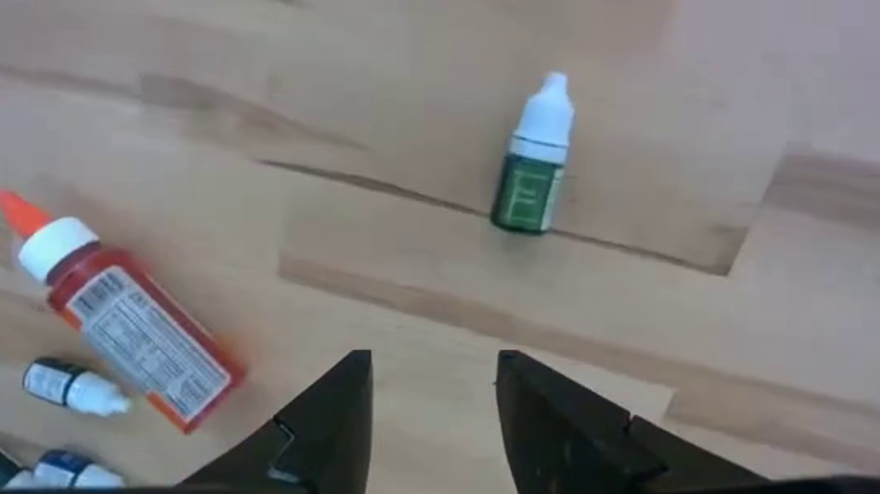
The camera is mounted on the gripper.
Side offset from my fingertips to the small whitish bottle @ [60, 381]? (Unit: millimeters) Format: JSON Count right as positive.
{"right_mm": -162}
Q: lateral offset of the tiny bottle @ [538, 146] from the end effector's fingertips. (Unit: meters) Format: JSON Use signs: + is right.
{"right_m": 0.033}
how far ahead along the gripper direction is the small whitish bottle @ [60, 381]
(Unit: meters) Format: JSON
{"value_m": 0.111}
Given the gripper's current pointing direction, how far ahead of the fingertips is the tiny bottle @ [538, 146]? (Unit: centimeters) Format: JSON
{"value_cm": 6.7}
